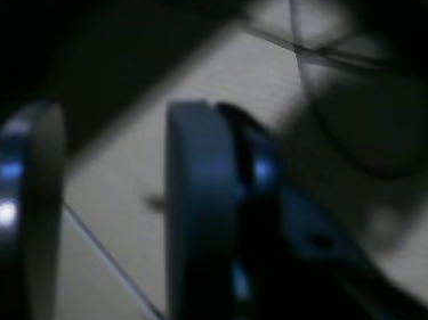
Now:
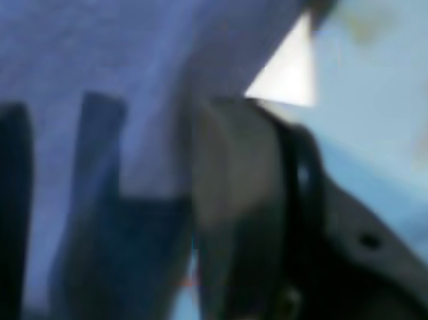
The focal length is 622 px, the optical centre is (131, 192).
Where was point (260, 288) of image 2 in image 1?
on the gripper
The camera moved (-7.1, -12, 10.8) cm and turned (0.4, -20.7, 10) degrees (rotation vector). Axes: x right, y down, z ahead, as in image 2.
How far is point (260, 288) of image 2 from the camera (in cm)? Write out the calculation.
In image 1: it moves with the camera, so can't triangulate
Depth by eye: about 8.3 cm
